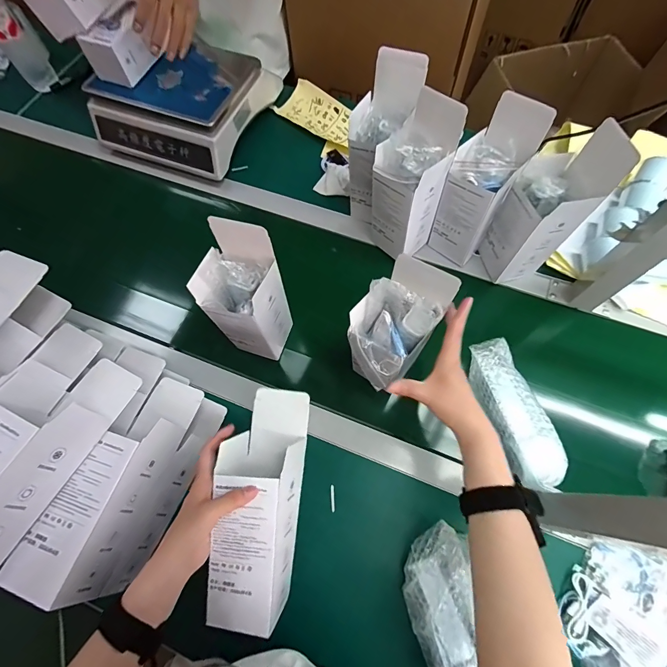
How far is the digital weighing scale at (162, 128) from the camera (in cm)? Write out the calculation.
Endpoints: (88, 78), (246, 126)
Actual size ≈ 32.5 cm
Size in the image = √((246 − 88)² + (126 − 78)²) = 165 px
Focal length ≈ 370 px
Depth = focal length × actual size ÷ size in the image = 370 × 32.5 ÷ 165 = 72.9 cm
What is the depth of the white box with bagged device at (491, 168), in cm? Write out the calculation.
Endpoints: (530, 98), (436, 252)
Actual size ≈ 26.6 cm
Size in the image = √((530 − 436)² + (252 − 98)²) = 180 px
Depth = focal length × actual size ÷ size in the image = 370 × 26.6 ÷ 180 = 54.7 cm
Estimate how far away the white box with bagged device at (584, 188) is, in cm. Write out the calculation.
Endpoints: (619, 125), (483, 265)
Actual size ≈ 27.9 cm
Size in the image = √((619 − 483)² + (265 − 125)²) = 195 px
Depth = focal length × actual size ÷ size in the image = 370 × 27.9 ÷ 195 = 52.9 cm
